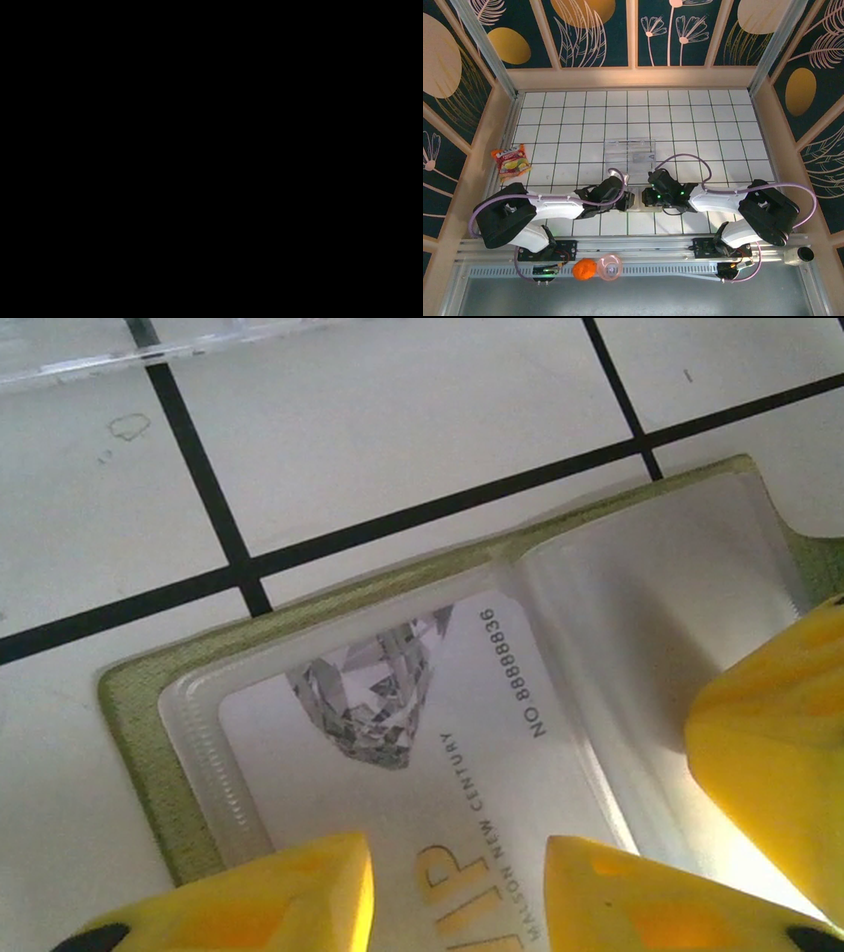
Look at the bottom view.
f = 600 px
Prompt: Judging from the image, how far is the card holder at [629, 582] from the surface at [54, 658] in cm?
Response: Around 11.1 centimetres

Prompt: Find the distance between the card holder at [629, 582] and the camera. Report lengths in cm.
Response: Around 13.2 centimetres

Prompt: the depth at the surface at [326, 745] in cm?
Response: Around 10.0 centimetres

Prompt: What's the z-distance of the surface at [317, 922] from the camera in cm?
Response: Around 6.6 centimetres

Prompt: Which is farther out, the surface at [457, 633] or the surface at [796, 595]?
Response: The surface at [796, 595]

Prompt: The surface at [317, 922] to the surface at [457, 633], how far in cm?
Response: Around 5.8 centimetres

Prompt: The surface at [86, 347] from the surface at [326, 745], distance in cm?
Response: Around 7.9 centimetres

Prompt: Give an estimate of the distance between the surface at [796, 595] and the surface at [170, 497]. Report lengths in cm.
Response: Around 14.8 centimetres

